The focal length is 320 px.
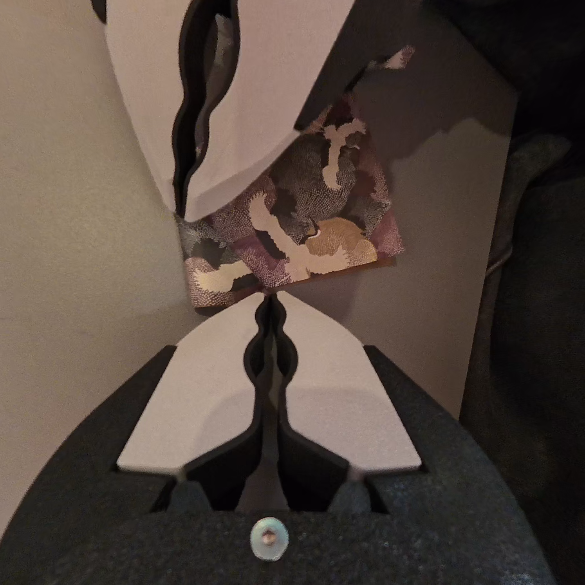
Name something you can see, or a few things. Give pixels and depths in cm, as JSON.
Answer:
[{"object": "pale cream table", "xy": [20, 187], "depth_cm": 12.5}]

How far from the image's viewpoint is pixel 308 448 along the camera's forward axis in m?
0.064

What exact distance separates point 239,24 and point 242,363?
0.286ft

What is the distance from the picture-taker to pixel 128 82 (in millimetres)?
98

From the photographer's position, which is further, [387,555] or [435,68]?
[435,68]

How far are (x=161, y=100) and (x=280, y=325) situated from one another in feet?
0.256

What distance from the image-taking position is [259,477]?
0.443ft

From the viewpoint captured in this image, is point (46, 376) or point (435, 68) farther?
point (435, 68)

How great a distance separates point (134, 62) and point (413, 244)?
0.463ft

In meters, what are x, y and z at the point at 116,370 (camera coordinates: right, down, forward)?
(-0.074, 0.034, 0.125)

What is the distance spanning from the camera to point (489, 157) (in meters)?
0.195

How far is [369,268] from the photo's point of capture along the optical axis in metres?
0.165

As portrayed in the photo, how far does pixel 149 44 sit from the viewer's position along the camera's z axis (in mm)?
92

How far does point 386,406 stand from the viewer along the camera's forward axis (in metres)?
0.075

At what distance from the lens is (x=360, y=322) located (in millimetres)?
159

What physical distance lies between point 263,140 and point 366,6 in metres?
0.039

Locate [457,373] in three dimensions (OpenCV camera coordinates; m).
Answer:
(0.088, 0.045, 0.171)
